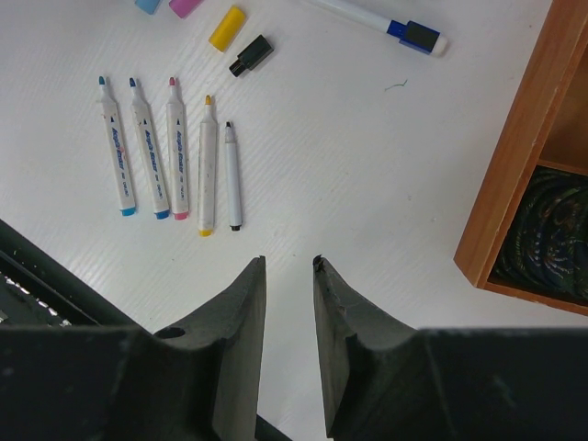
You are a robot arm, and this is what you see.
Looking through the camera, the spot at (201, 312) is about 8.7 centimeters away.
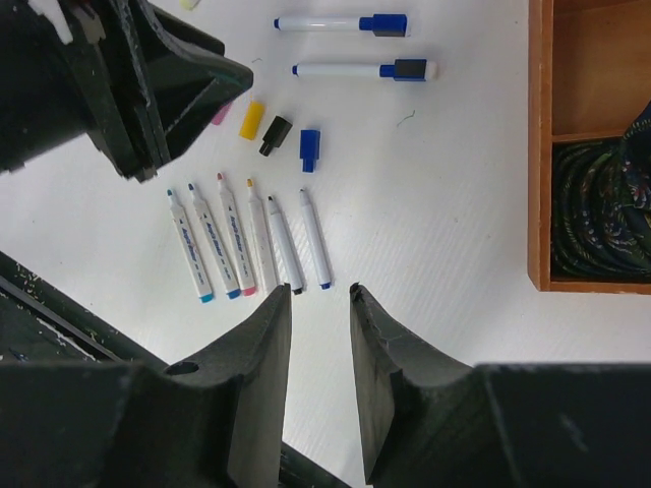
Looking through the camera, the spot at (317, 235) is about 32.7 centimeters away.
